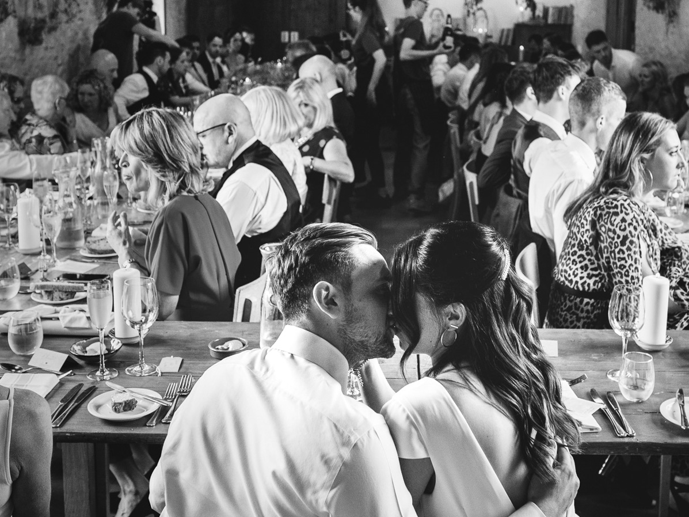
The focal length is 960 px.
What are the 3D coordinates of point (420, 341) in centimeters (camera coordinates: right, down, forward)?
(12, 13, 156)

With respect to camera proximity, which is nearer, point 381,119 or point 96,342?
point 96,342

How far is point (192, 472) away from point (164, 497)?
0.12m

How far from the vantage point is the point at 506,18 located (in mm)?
13720

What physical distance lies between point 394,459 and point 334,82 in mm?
5247

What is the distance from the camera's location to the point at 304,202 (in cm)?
509

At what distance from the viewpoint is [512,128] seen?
4.60 m

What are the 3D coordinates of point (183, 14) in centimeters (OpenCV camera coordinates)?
(-211, -322, 1258)

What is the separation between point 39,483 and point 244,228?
6.20ft

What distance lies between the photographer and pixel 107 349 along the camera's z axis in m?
2.42

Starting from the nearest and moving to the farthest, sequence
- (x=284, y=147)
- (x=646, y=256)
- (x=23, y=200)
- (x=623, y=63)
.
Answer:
(x=646, y=256), (x=23, y=200), (x=284, y=147), (x=623, y=63)

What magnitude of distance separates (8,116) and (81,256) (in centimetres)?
178

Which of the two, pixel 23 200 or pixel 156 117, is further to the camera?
pixel 23 200

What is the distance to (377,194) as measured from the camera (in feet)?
28.1

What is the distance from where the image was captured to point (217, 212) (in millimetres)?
2995

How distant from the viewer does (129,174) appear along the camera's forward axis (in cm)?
314

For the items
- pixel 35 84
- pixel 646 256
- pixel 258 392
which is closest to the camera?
pixel 258 392

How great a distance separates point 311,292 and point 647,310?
124cm

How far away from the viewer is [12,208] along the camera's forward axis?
12.1 ft

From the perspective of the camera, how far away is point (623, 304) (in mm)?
2245

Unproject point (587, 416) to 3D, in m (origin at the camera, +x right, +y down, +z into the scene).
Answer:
(0.52, 0.34, 2.03)

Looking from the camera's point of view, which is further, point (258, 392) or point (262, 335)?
point (262, 335)

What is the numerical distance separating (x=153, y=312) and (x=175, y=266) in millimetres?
509
